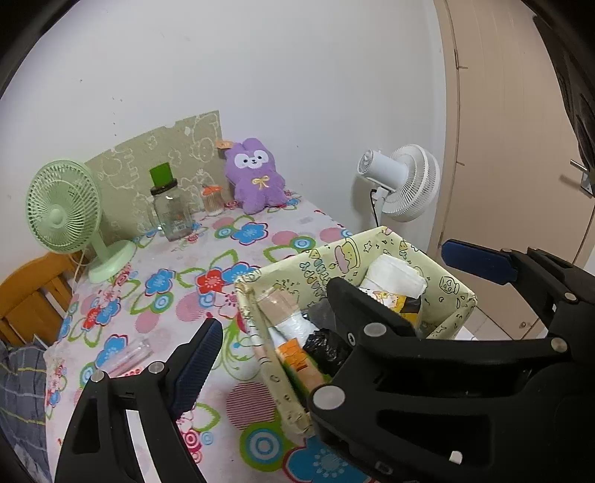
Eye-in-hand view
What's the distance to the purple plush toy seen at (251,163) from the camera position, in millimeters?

It's roughly 539 millimeters from the lens.

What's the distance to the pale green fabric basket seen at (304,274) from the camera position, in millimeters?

It's roughly 248 millimeters from the lens.

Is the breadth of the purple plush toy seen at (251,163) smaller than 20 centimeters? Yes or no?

yes

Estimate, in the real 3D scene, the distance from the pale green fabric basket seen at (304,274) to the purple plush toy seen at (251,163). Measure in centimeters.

It's about 41.1 centimeters.

